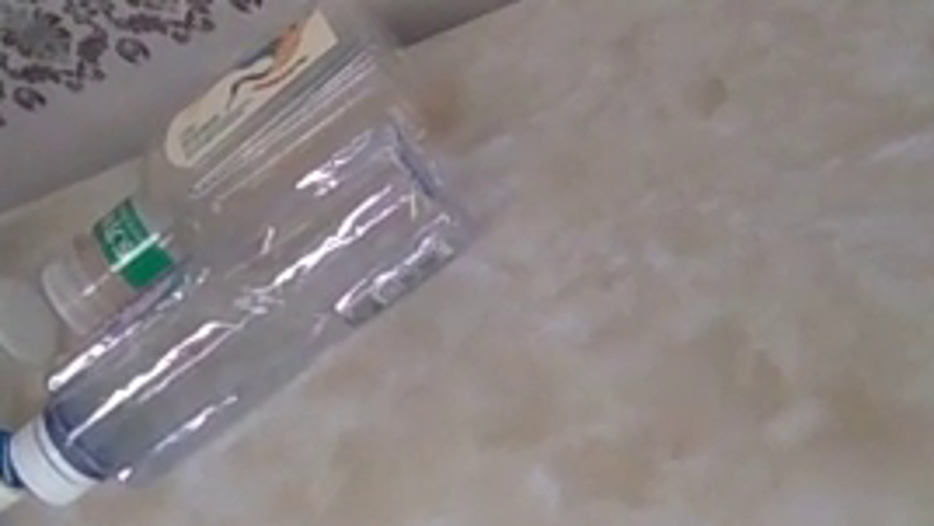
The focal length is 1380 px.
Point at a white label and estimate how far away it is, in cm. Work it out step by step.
Pixel: (277, 64)
Endpoints: (168, 157), (328, 23)
Size in the image = √((328 − 168)² + (157 − 23)²) = 209 px
Real size ≈ 7.7 cm
Depth = focal length × real size ÷ size in the image = 1380 × 7.7 ÷ 209 = 50.8 cm
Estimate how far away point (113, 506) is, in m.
0.507
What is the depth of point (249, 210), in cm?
47.6
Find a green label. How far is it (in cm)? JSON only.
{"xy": [130, 245], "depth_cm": 51.0}
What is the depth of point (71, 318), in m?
0.514
